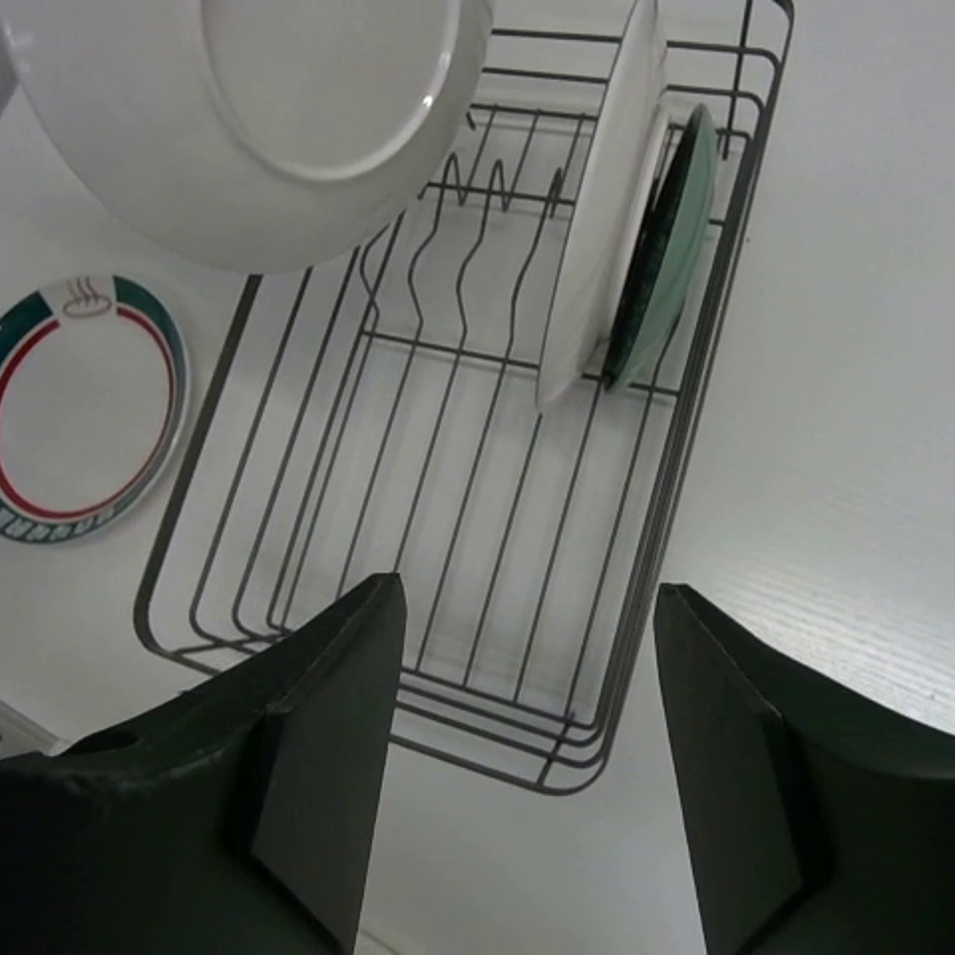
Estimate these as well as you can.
The camera sees the green plate at x=671, y=239 at a depth of 34 centimeters.
By my estimate, the dish rack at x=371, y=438 is 50 centimeters from the camera.
The TCP must translate sideways to align with the dish rack, by 10 centimeters left.
Laterally, the green plate at x=671, y=239 lies away from the gripper tips by 6 centimeters right.
